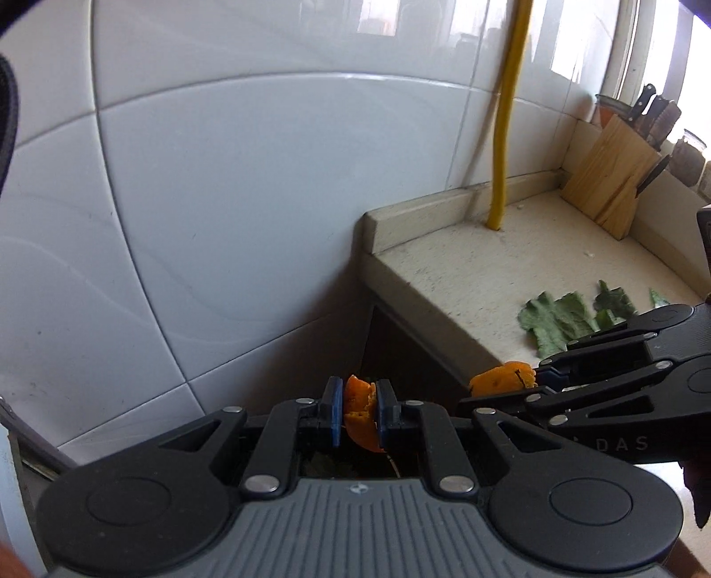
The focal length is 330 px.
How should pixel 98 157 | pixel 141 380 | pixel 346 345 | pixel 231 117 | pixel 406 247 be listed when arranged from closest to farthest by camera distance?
pixel 98 157 < pixel 231 117 < pixel 141 380 < pixel 406 247 < pixel 346 345

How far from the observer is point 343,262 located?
32.7cm

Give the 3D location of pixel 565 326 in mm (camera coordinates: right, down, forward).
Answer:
(198, 17, 272)

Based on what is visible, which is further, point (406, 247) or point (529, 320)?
point (406, 247)

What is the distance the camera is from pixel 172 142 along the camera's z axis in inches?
6.15

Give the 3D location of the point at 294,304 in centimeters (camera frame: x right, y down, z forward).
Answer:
(-6.0, -0.3, 32.1)

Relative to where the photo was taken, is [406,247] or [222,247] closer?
[222,247]

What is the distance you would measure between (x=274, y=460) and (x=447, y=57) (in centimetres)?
32.8

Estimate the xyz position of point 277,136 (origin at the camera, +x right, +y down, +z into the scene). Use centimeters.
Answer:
(-5.4, -11.6, 20.1)

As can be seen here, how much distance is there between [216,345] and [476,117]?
14.20 inches

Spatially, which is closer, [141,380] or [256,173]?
[256,173]

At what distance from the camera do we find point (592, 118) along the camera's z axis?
0.530 m

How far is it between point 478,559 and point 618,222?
654mm

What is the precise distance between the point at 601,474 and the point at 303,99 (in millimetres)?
244

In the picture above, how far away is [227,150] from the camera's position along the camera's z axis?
185 millimetres

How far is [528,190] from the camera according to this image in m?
0.487

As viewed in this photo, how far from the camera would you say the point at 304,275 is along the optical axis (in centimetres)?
30.6

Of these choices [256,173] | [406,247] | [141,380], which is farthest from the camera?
[406,247]

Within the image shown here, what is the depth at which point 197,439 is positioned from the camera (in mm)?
77

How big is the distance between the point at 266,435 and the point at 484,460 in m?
0.056

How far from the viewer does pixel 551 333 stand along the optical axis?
0.265 m

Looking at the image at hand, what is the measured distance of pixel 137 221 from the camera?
0.172 metres

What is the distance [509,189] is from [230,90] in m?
0.416
